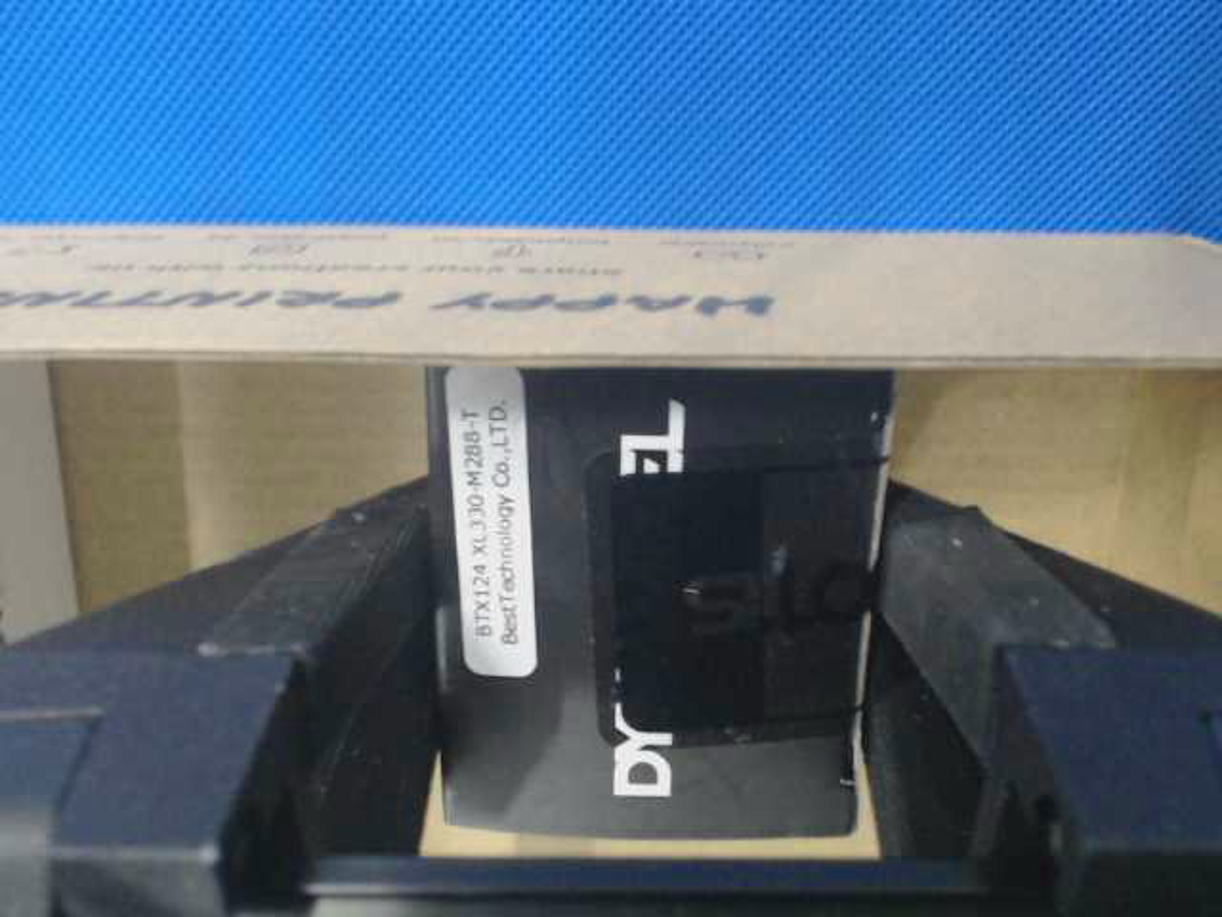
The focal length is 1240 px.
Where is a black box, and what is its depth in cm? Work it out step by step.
Pixel: (655, 535)
Edges: (439, 600), (868, 605)
Span in the image = sqrt((868 - 439)^2 + (605 - 600)^2) = 429 px
Real span ≈ 4.5 cm
Distance from the camera = focal length * real span / span in the image = 1240 * 4.5 / 429 = 13.0 cm
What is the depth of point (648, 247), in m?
0.160
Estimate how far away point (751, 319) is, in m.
0.122
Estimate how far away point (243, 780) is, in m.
0.082
